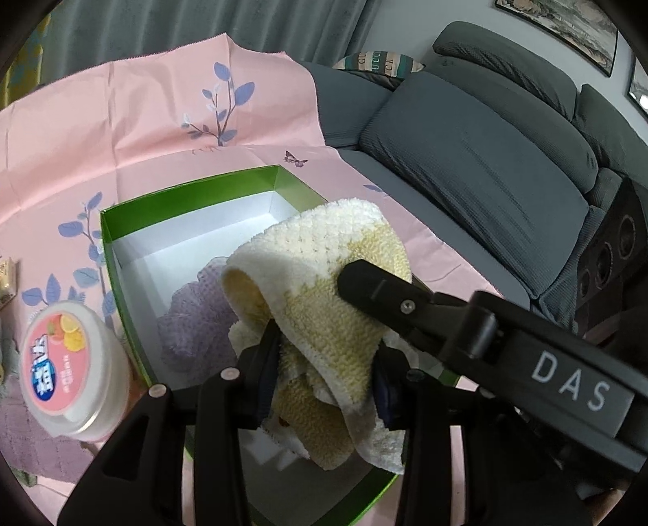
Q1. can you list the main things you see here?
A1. gripper, towel, green-edged box, purple cloth, tub, pink tablecloth, sofa, cushions, curtain, framed pictures

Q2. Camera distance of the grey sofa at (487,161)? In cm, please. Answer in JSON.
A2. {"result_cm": 47.7}

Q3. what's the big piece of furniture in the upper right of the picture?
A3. a grey sofa

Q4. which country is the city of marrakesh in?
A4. marrakesh is in morocco.

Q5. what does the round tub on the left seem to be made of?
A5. plastic

